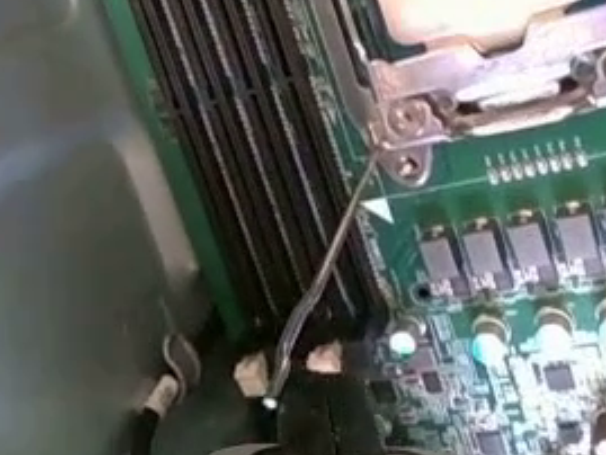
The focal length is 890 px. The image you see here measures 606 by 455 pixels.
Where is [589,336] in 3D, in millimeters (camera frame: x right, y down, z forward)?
(66, 25, 211)

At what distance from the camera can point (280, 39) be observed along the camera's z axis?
0.663 feet

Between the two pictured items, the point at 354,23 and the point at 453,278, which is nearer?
the point at 354,23

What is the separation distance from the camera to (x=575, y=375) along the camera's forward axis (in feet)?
0.709

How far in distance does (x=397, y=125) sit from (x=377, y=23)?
0.023m

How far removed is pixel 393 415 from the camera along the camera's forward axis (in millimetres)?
238

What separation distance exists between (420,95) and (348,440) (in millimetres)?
92

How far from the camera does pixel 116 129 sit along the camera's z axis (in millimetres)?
220

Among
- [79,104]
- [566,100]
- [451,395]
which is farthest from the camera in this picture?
[451,395]

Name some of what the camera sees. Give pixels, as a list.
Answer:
- thin wire lever (293,327)

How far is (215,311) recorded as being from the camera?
0.804 ft

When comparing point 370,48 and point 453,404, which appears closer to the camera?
point 370,48

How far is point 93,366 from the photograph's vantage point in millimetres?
200

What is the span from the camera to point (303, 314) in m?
0.227

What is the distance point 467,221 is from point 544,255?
0.019 metres

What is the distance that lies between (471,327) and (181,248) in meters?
0.078

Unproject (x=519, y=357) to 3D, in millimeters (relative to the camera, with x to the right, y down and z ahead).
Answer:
(52, 31, 219)

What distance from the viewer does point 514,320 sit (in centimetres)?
21.5
